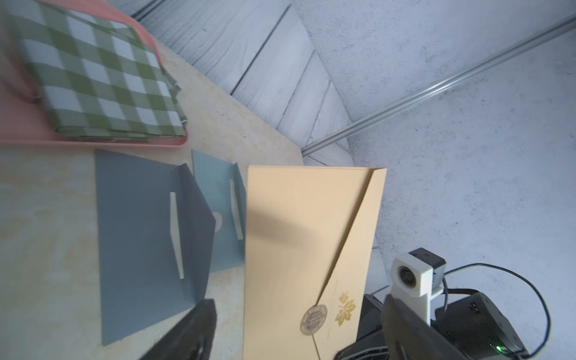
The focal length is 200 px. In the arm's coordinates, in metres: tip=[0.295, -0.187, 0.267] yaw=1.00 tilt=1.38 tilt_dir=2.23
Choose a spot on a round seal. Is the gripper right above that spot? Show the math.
Round seal: pixel (313, 319)
Where the gripper would land: (67, 341)
Gap right in the picture ≈ 0.070 m
Gap up in the picture ≈ 0.007 m
Picture right, in the arm's axes = (cos(yaw), sin(yaw)) = (cos(1.00), sin(1.00)) = (0.540, 0.841)
Picture up, in the arm's axes = (-sin(yaw), cos(yaw)) = (-0.841, 0.540)
Move = gap right × picture right + gap up × picture up = 0.070 × (0.540, 0.841) + 0.007 × (-0.841, 0.540) = (0.032, 0.063) m
Goal = tip + move = (0.295, -0.187) + (0.032, 0.063) = (0.327, -0.124) m
Length of the move = √(0.032² + 0.063²) = 0.071 m
Lined up (within 0.02 m)? 0.071 ≥ 0.02, so no
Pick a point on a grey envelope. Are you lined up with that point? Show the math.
Grey envelope: pixel (138, 237)
Where the gripper would land: (67, 341)
Gap right in the picture ≈ 0.012 m
Gap up in the picture ≈ 0.107 m
Picture right, in the arm's axes = (cos(yaw), sin(yaw)) = (cos(1.00), sin(1.00)) = (0.540, 0.841)
Picture up, in the arm's axes = (-sin(yaw), cos(yaw)) = (-0.841, 0.540)
Move = gap right × picture right + gap up × picture up = 0.012 × (0.540, 0.841) + 0.107 × (-0.841, 0.540) = (-0.084, 0.068) m
Goal = tip + move = (0.295, -0.187) + (-0.084, 0.068) = (0.211, -0.119) m
Length of the move = √((-0.084)² + 0.068²) = 0.108 m
Lined up (within 0.02 m)? 0.108 ≥ 0.02, so no
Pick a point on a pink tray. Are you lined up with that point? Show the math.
Pink tray: pixel (93, 144)
Where the gripper would land: (67, 341)
Gap right in the picture ≈ -0.085 m, ignoring height (the point only appears right of the landing spot because of the viewpoint)
Gap up in the picture ≈ 0.176 m
Picture right, in the arm's axes = (cos(yaw), sin(yaw)) = (cos(1.00), sin(1.00)) = (0.540, 0.841)
Picture up, in the arm's axes = (-sin(yaw), cos(yaw)) = (-0.841, 0.540)
Move = gap right × picture right + gap up × picture up = -0.085 × (0.540, 0.841) + 0.176 × (-0.841, 0.540) = (-0.194, 0.024) m
Goal = tip + move = (0.295, -0.187) + (-0.194, 0.024) = (0.101, -0.163) m
Length of the move = √((-0.194)² + 0.024²) = 0.195 m
Lined up (within 0.02 m)? 0.195 ≥ 0.02, so no
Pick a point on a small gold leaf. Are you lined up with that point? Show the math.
Small gold leaf: pixel (344, 308)
Where the gripper would land: (67, 341)
Gap right in the picture ≈ 0.091 m
Gap up in the picture ≈ 0.017 m
Picture right, in the arm's axes = (cos(yaw), sin(yaw)) = (cos(1.00), sin(1.00)) = (0.540, 0.841)
Picture up, in the arm's axes = (-sin(yaw), cos(yaw)) = (-0.841, 0.540)
Move = gap right × picture right + gap up × picture up = 0.091 × (0.540, 0.841) + 0.017 × (-0.841, 0.540) = (0.035, 0.086) m
Goal = tip + move = (0.295, -0.187) + (0.035, 0.086) = (0.330, -0.101) m
Length of the move = √(0.035² + 0.086²) = 0.093 m
Lined up (within 0.02 m)? 0.093 ≥ 0.02, so no
